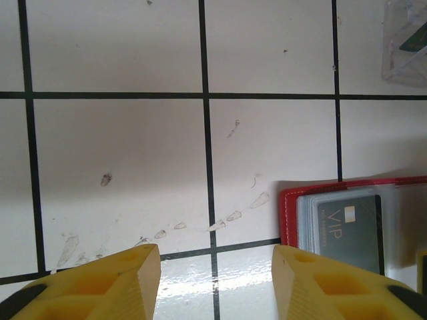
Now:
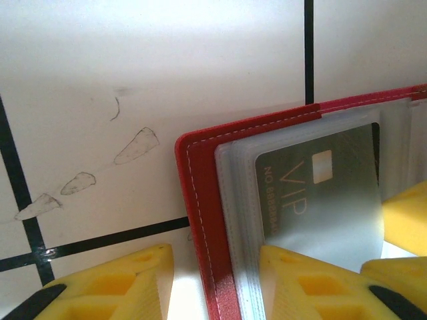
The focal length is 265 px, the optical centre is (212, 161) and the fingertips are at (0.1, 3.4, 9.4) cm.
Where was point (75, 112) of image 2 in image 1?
[237, 183]
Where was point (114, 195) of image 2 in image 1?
[248, 223]
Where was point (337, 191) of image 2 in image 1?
[357, 228]
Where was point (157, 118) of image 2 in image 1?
[270, 187]
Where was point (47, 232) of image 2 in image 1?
[218, 238]
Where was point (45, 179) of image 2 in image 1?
[221, 213]
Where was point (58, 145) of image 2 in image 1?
[229, 198]
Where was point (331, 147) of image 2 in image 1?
[354, 204]
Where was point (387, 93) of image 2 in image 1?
[381, 180]
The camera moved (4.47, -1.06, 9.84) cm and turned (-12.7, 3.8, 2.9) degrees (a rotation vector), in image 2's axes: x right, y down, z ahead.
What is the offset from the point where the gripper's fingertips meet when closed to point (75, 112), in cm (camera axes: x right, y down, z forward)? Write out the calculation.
Same point in image 1: (237, 183)
Lens distortion: small
Without the rotation = (237, 183) rotated by (12.7, -3.8, -2.9) degrees = (219, 123)
Parallax in x = 219 − 75 = 144 px
Pixels from centre = 219 − 212 = 7 px
Depth = (focal length × move right − pixels from centre × move ahead) ÷ parallax = (265 × 4.47 − 7 × 9.84) ÷ 144 = (1184.55 − 68.88) ÷ 144 = 1115.67 ÷ 144 = 7.7 cm
Right of the camera = (x − centre x) × depth ÷ focal length = (75 − 212) × 7.7 ÷ 265 = -4.0 cm
Down from the camera = (y − centre y) × depth ÷ focal length = (112 − 161) × 7.7 ÷ 265 = -1.4 cm
Offset = (right, down, depth) − fingertips = (-4.0, -1.4, 7.7) − (0.1, 3.4, 9.4) = (-4.1, -4.8, -1.7) cm
Between the fingers? no
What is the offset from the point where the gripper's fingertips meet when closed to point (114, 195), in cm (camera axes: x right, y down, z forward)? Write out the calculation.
Same point in image 1: (248, 223)
Lens distortion: small
Without the rotation = (248, 223) rotated by (12.7, -3.8, -2.9) degrees = (231, 162)
Parallax in x = 231 − 114 = 117 px
Pixels from centre = 231 − 212 = 19 px
Depth = (focal length × move right − pixels from centre × move ahead) ÷ parallax = (265 × 4.47 − 19 × 9.84) ÷ 117 = (1184.55 − 186.96) ÷ 117 = 997.59 ÷ 117 = 8.5 cm
Right of the camera = (x − centre x) × depth ÷ focal length = (114 − 212) × 8.5 ÷ 265 = -3.1 cm
Down from the camera = (y − centre y) × depth ÷ focal length = (195 − 161) × 8.5 ÷ 265 = 1.1 cm
Offset = (right, down, depth) − fingertips = (-3.1, 1.1, 8.5) − (0.1, 3.4, 9.4) = (-3.2, -2.3, -0.9) cm
Between the fingers? no
